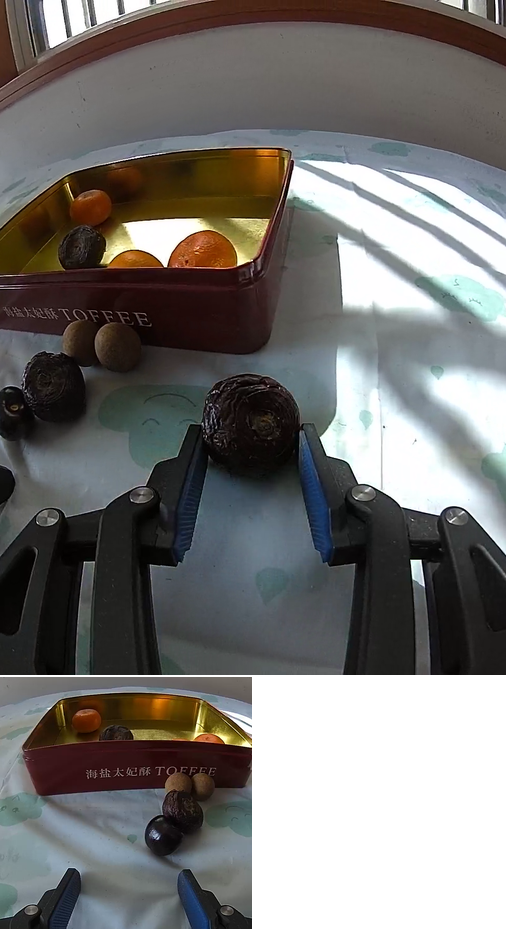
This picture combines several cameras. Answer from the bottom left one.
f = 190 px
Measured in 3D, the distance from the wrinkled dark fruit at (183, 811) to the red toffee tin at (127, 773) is 6cm.
